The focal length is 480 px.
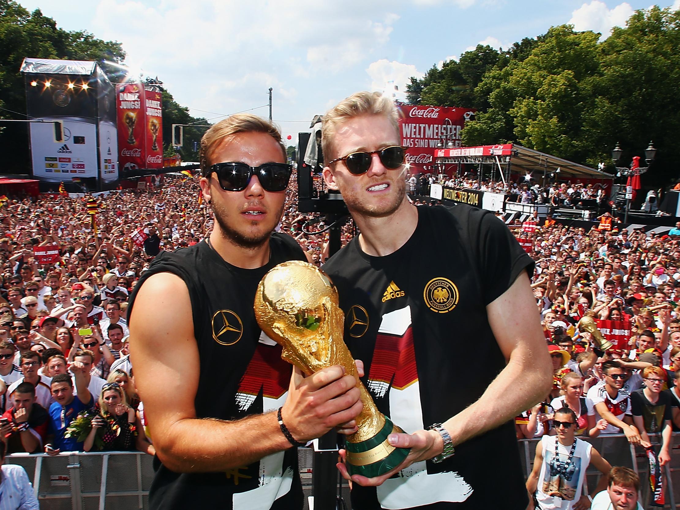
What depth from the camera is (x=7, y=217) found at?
54.5 feet

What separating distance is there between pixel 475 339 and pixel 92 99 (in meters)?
41.8

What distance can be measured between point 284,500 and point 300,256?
109 cm

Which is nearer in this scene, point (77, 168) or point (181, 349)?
point (181, 349)

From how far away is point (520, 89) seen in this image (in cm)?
3700

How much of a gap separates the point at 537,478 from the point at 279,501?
318 centimetres

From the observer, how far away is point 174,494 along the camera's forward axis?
1928mm

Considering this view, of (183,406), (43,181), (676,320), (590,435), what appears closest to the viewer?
(183,406)

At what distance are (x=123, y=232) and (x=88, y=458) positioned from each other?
11555 millimetres

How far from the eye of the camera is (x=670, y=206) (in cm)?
1966

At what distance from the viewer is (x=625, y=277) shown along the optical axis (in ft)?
35.9

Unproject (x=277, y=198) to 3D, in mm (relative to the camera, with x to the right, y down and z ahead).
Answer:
(-267, -241, 2051)

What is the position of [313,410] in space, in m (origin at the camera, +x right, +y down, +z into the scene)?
(-0.08, 0.47, 1.45)

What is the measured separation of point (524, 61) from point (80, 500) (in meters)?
41.2

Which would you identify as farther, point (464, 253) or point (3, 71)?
point (3, 71)

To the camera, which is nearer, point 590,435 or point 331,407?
point 331,407

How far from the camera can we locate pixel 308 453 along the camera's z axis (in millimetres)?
4609

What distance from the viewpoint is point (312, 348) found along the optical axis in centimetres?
156

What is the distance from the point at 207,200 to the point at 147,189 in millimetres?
46759

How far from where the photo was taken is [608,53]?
1281 inches

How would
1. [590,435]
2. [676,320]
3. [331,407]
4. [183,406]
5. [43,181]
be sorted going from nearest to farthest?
[331,407]
[183,406]
[590,435]
[676,320]
[43,181]

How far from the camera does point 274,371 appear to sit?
6.57 feet

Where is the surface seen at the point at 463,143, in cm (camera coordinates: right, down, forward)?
(1123, -1016, 4372)
